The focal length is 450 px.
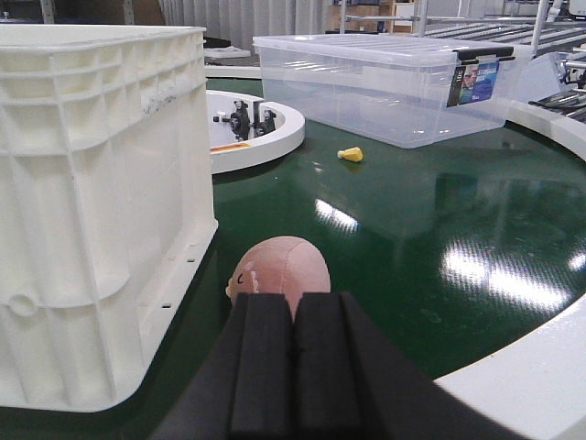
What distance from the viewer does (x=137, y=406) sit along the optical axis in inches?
12.05

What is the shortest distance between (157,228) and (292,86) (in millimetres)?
793

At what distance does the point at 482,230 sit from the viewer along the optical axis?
1.791 ft

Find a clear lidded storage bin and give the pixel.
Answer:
[385,86]

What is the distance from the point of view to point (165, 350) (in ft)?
1.16

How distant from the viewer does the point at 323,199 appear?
0.64 metres

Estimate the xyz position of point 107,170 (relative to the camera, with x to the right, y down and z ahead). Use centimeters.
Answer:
(-10.4, -2.0, 25.6)

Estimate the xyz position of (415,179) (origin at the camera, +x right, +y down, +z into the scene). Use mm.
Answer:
(189, -43, 709)

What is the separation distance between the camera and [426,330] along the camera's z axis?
1.238 feet

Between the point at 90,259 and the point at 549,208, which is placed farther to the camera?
the point at 549,208

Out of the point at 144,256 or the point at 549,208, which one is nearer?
the point at 144,256

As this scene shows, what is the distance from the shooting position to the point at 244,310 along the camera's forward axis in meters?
0.10

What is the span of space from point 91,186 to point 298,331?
0.19 metres

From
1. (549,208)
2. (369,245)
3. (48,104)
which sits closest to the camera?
(48,104)

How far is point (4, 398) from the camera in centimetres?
29.5

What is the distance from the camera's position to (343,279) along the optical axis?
1.468 feet

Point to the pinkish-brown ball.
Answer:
(280, 267)

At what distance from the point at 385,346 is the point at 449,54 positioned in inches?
32.01

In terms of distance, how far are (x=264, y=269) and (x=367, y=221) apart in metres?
0.25
